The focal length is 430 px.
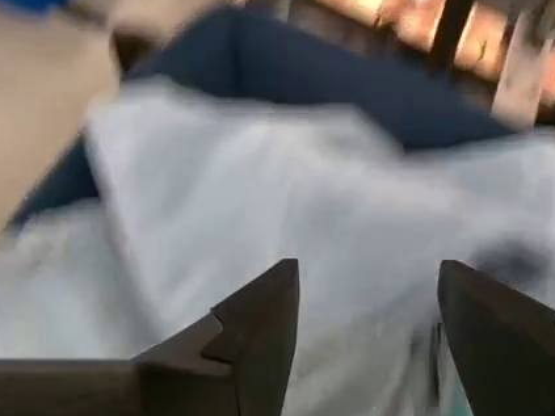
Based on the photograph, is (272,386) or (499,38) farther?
(499,38)

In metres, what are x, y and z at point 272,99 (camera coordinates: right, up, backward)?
(-0.003, 0.090, -0.353)

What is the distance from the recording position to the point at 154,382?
38 millimetres

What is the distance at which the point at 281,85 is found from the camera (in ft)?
1.116

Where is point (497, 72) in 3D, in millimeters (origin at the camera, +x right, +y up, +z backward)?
(260, 160, -470)

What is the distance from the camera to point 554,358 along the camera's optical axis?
55mm

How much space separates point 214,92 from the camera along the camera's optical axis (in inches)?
14.07

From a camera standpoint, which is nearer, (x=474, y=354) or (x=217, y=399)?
(x=217, y=399)

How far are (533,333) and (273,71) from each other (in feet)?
0.993

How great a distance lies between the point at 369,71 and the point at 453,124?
0.243 feet

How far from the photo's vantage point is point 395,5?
0.509 m

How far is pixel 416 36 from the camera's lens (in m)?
0.491

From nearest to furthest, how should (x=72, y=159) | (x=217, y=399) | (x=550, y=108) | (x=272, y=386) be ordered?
(x=217, y=399) → (x=272, y=386) → (x=72, y=159) → (x=550, y=108)

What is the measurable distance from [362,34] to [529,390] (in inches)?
19.18

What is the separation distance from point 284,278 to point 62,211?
0.243 m

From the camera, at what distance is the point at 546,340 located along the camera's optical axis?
0.194 feet

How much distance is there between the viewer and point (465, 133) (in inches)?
11.94

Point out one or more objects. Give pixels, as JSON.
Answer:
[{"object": "trousers", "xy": [343, 215]}]
